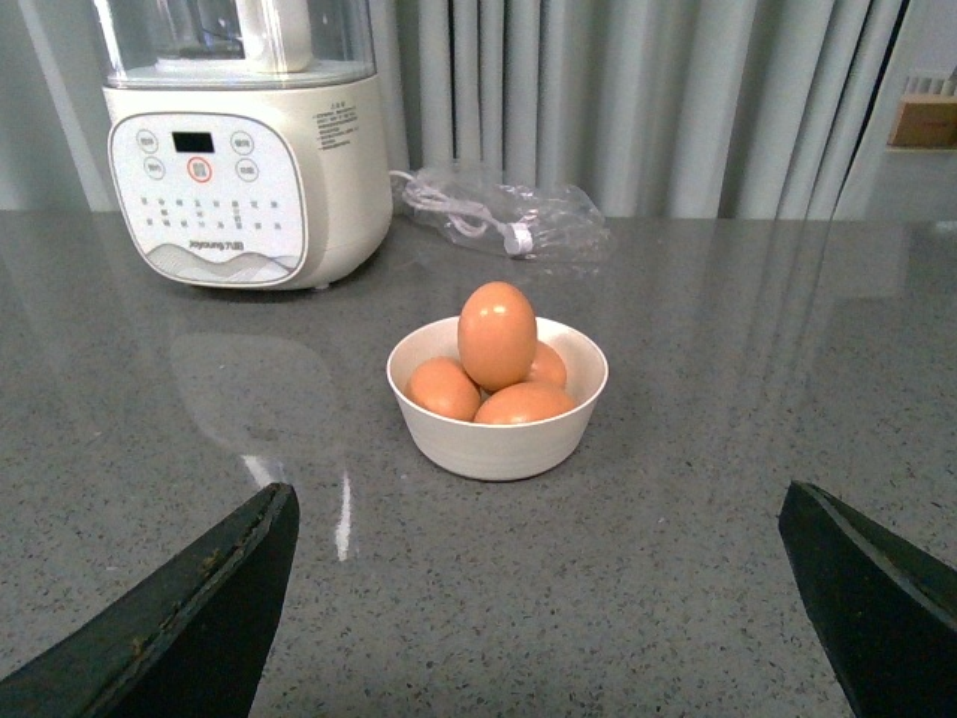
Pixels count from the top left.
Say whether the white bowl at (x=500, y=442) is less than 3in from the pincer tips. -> No.
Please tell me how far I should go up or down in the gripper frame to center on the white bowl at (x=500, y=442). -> Down 4.0in.
